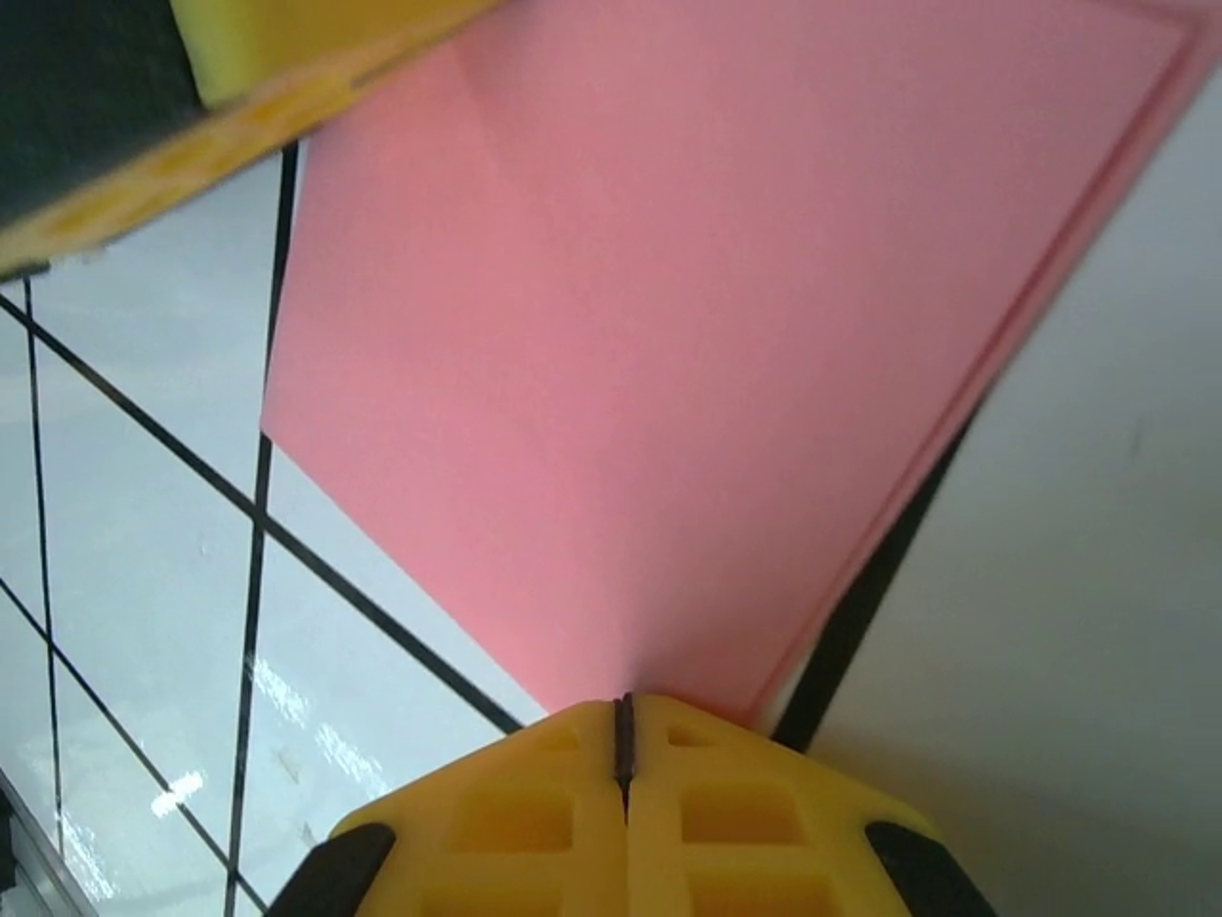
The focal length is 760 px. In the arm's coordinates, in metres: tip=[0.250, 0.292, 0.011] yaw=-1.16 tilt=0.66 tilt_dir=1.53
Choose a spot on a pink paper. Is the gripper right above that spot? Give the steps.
Pink paper: pixel (659, 277)
Spot straight below the gripper: (641, 733)
Error right in the picture ≈ 0.005 m
Error up in the picture ≈ 0.056 m
Picture right, in the arm's axes = (cos(yaw), sin(yaw)) = (cos(-1.16), sin(-1.16)) = (0.399, -0.917)
Picture up, in the arm's axes = (-sin(yaw), cos(yaw)) = (0.917, 0.399)
Move = error right × picture right + error up × picture up = 0.005 × (0.399, -0.917) + 0.056 × (0.917, 0.399) = (0.053, 0.018) m
Target = tip + move = (0.250, 0.292) + (0.053, 0.018) = (0.303, 0.310) m
Length of the move = √(0.053² + 0.018²) = 0.056 m
Lined up (within 0.02 m)? 0.056 ≥ 0.02, so no
